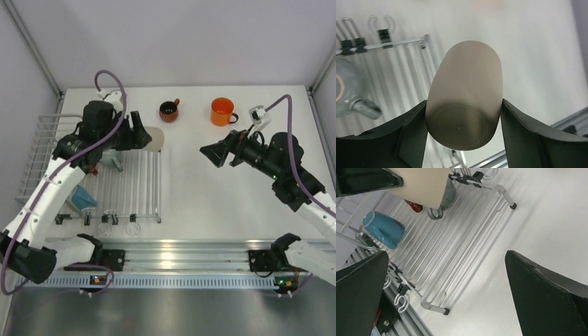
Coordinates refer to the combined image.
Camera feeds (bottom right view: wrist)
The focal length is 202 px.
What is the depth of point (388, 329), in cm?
52.1
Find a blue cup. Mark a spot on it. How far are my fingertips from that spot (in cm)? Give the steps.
Where the fingertips would meet: pixel (446, 254), depth ≈ 14.9 cm
Blue cup: pixel (384, 230), depth ≈ 55.8 cm
Ahead = object depth - fingertip depth = 55.8 - 14.9 = 40.9 cm
Right of the fingertips ≈ -18.1 cm
Down from the fingertips ≈ -1.0 cm
Straight-line distance = √(ahead² + right² + down²) = √(40.9² + (-18.1)² + (-1.0)²) = 44.7 cm
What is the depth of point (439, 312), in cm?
43.7
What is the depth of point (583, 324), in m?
0.06
